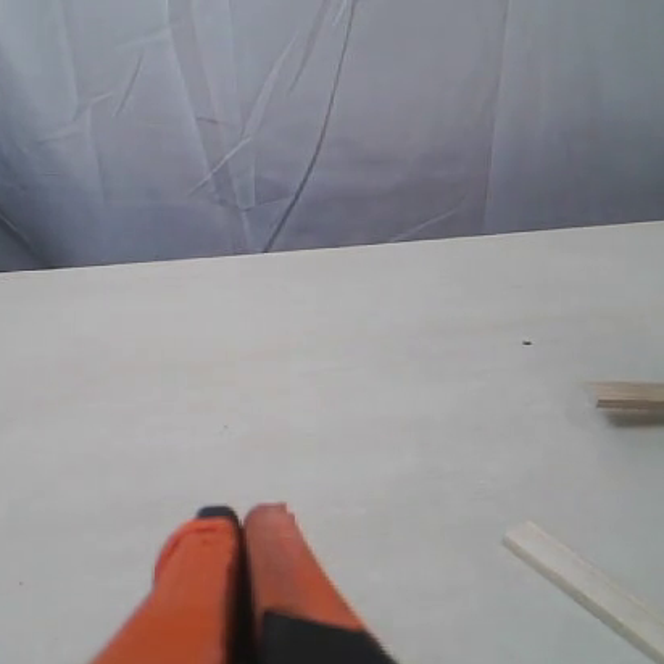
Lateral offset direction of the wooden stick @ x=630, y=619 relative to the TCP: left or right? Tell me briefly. Right, no doubt.
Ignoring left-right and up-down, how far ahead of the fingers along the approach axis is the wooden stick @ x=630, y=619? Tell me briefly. 17.8cm along the approach axis.
